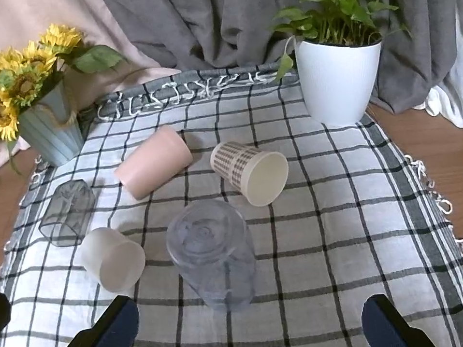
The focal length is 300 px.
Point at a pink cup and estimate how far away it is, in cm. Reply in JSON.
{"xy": [154, 169], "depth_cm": 41.4}
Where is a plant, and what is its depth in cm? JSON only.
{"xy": [338, 72], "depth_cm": 39.4}
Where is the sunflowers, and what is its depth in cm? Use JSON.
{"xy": [19, 96], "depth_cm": 34.2}
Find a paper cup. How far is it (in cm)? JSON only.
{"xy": [253, 173], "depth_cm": 35.5}
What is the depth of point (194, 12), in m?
0.470
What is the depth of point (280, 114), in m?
0.525
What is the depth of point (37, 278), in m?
0.372
